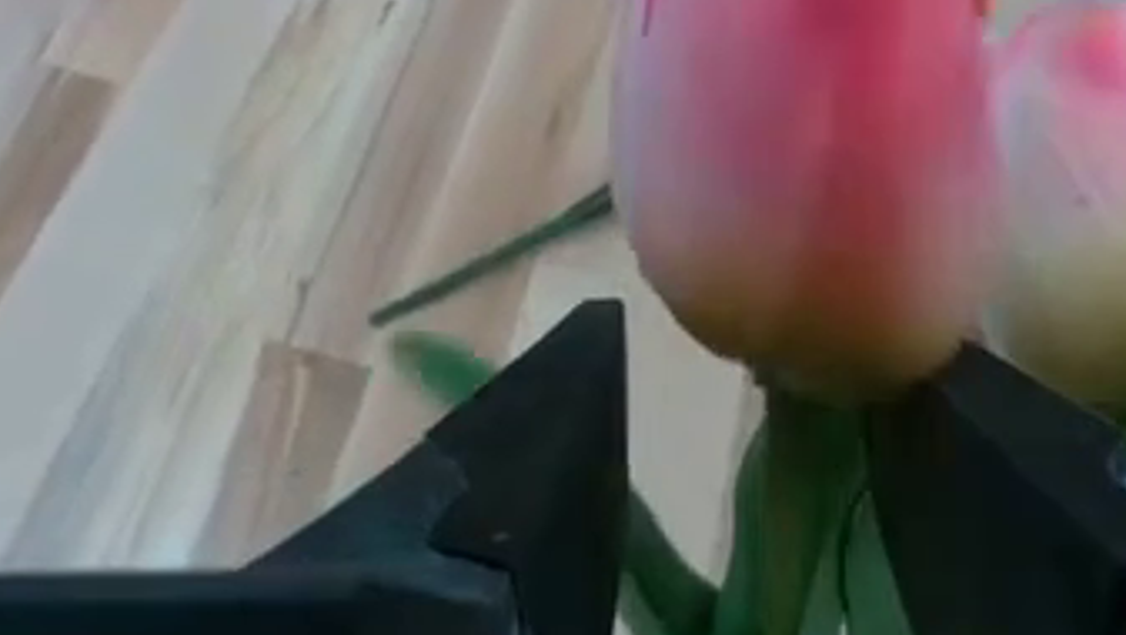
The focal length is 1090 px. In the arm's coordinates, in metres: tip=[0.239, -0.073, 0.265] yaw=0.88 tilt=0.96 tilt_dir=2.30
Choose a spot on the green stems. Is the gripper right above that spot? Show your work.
Green stems: at (786, 539)
Spot straight below the gripper: (746, 356)
Error right in the image ≈ 0.006 m
Error up in the image ≈ -0.016 m
Image right, in the arm's axes = (cos(yaw), sin(yaw)) = (cos(0.88), sin(0.88)) = (0.637, 0.771)
Image up, in the arm's axes = (-sin(yaw), cos(yaw)) = (-0.771, 0.637)
Move = error right × image right + error up × image up = 0.006 × (0.637, 0.771) + (-0.016) × (-0.771, 0.637) = (0.016, -0.006) m
New position = tip + move = (0.239, -0.073) + (0.016, -0.006) = (0.255, -0.079) m
Length of the move = √(0.016² + (-0.006)²) = 0.017 m
Lined up (within 0.02 m)? 0.017 < 0.02, so yes
